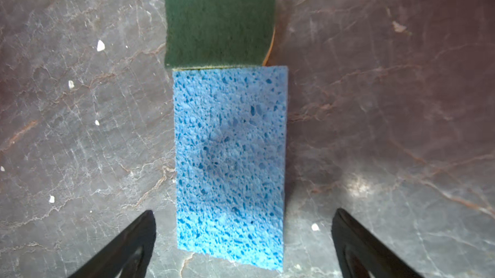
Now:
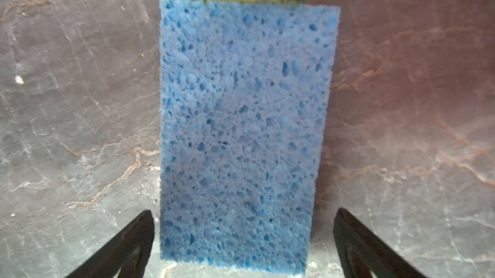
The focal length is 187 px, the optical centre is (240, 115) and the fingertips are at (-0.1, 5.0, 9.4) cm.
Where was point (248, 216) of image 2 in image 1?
[235, 218]
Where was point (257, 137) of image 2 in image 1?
[237, 159]
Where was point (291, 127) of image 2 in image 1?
[260, 151]
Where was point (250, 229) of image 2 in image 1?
[238, 229]
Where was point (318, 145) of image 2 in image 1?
[281, 165]
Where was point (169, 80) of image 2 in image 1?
[179, 121]
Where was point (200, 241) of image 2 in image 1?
[203, 236]
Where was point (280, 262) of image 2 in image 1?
[261, 257]
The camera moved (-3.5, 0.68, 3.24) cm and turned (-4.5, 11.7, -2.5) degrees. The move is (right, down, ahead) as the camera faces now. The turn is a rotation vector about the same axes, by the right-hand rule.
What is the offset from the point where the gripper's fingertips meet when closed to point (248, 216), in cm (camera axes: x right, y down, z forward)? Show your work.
In image 1: (235, 218)
Lens distortion: small
With the camera's turn undone = (235, 218) rotated by (4.5, -11.7, 2.5) degrees = (193, 201)
Disparity in x = 193 − 248 = -55 px
Pixels from centre = 193 − 240 = -47 px
Depth = (focal length × move right − pixels from centre × move ahead) ÷ disparity = (187 × (-3.5) − (-47) × 3.24) ÷ (-55) = (-654.5 − (-152.28)) ÷ (-55) = -502.22 ÷ (-55) = 9.1 cm
Right of the camera ≈ 0.4 cm
Down from the camera ≈ 4.6 cm
Offset = (right, down, depth) − fingertips = (0.4, 4.6, 9.1) − (-0.1, 5.0, 9.4) = (0.5, -0.4, -0.3) cm
Between the fingers? yes
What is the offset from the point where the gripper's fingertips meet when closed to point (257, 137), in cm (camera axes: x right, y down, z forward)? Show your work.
In image 1: (237, 159)
Lens distortion: small
With the camera's turn undone = (237, 159) rotated by (4.5, -11.7, 2.5) degrees = (197, 144)
Disparity in x = 197 − 257 = -60 px
Pixels from centre = 197 − 240 = -43 px
Depth = (focal length × move right − pixels from centre × move ahead) ÷ disparity = (187 × (-3.5) − (-43) × 3.24) ÷ (-60) = (-654.5 − (-139.32)) ÷ (-60) = -515.18 ÷ (-60) = 8.6 cm
Right of the camera = (x − centre x) × depth ÷ focal length = (257 − 240) × 8.6 ÷ 187 = 0.8 cm
Down from the camera = (y − centre y) × depth ÷ focal length = (137 − 115) × 8.6 ÷ 187 = 1.0 cm
Offset = (right, down, depth) − fingertips = (0.8, 1.0, 8.6) − (-0.1, 5.0, 9.4) = (0.9, -4.0, -0.8) cm
Between the fingers? no
